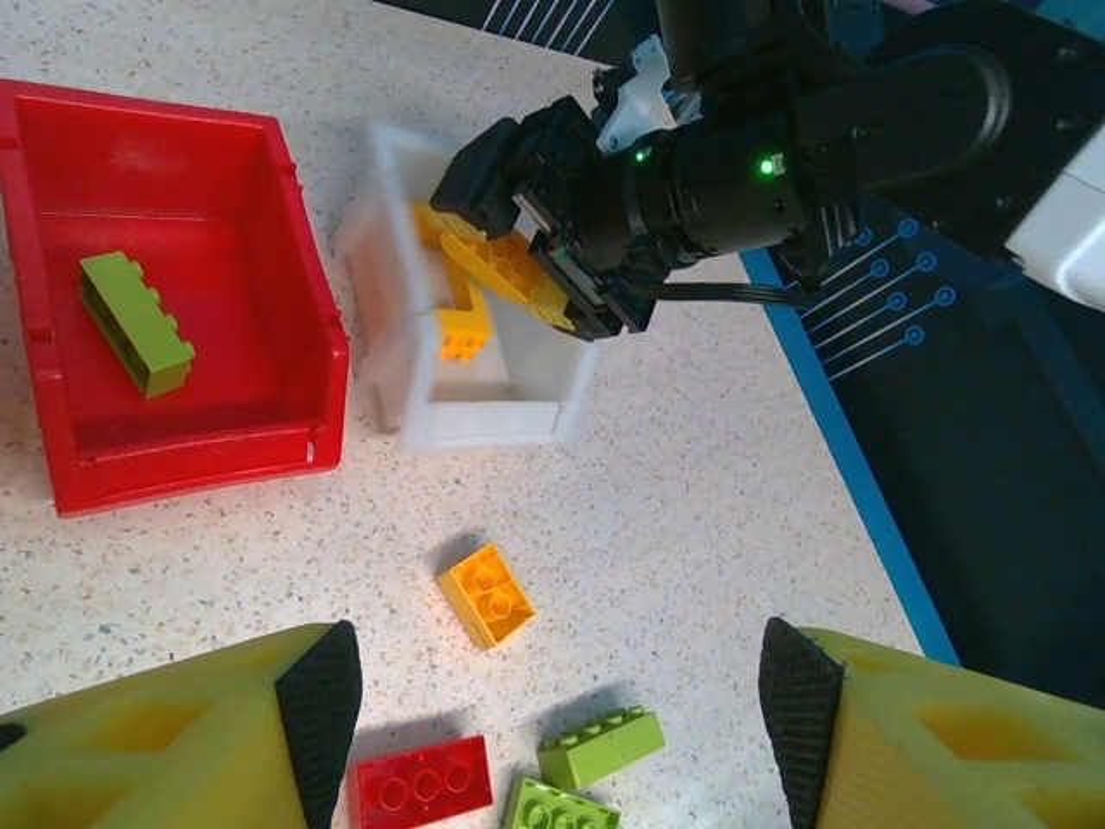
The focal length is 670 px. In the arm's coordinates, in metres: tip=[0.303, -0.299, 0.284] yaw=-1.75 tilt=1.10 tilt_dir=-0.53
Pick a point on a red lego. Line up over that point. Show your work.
Red lego: pixel (432, 784)
Going straight down, the gripper lands at: (220, 751)
Offset right in the picture ≈ 0.091 m
Offset up in the picture ≈ -0.011 m
Picture right, in the arm's axes = (cos(yaw), sin(yaw)) = (cos(-1.75), sin(-1.75)) = (-0.178, -0.984)
Picture up, in the arm's axes = (-sin(yaw), cos(yaw)) = (0.984, -0.178)
Move = offset right × picture right + offset up × picture up = 0.091 × (-0.178, -0.984) + (-0.011) × (0.984, -0.178) = (-0.027, -0.088) m
New position = tip + move = (0.303, -0.299) + (-0.027, -0.088) = (0.276, -0.387) m
Distance to move = √((-0.027)² + (-0.088)²) = 0.092 m
Lined up to begin with (within 0.02 m)? 0.092 ≥ 0.02, so no
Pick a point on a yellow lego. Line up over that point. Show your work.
Yellow lego: pixel (480, 588)
Going straight down, the gripper lands at: (220, 751)
Offset right in the picture ≈ 0.112 m
Offset up in the picture ≈ 0.086 m
Picture right, in the arm's axes = (cos(yaw), sin(yaw)) = (cos(-1.75), sin(-1.75)) = (-0.178, -0.984)
Picture up, in the arm's axes = (-sin(yaw), cos(yaw)) = (0.984, -0.178)
Move = offset right × picture right + offset up × picture up = 0.112 × (-0.178, -0.984) + 0.086 × (0.984, -0.178) = (0.065, -0.126) m
New position = tip + move = (0.303, -0.299) + (0.065, -0.126) = (0.368, -0.425) m
Distance to move = √(0.065² + (-0.126)²) = 0.142 m
Lined up to begin with (within 0.02 m)? 0.142 ≥ 0.02, so no
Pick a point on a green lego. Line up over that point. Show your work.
Green lego: pixel (125, 310)
Going straight down, the gripper lands at: (220, 751)
Offset right in the picture ≈ -0.090 m
Offset up in the picture ≈ 0.180 m
Picture right, in the arm's axes = (cos(yaw), sin(yaw)) = (cos(-1.75), sin(-1.75)) = (-0.178, -0.984)
Picture up, in the arm's axes = (-sin(yaw), cos(yaw)) = (0.984, -0.178)
Move = offset right × picture right + offset up × picture up = -0.090 × (-0.178, -0.984) + 0.180 × (0.984, -0.178) = (0.193, 0.057) m
New position = tip + move = (0.303, -0.299) + (0.193, 0.057) = (0.496, -0.242) m
Distance to move = √(0.193² + 0.057²) = 0.201 m
Lined up to begin with (within 0.02 m)? 0.201 ≥ 0.02, so no
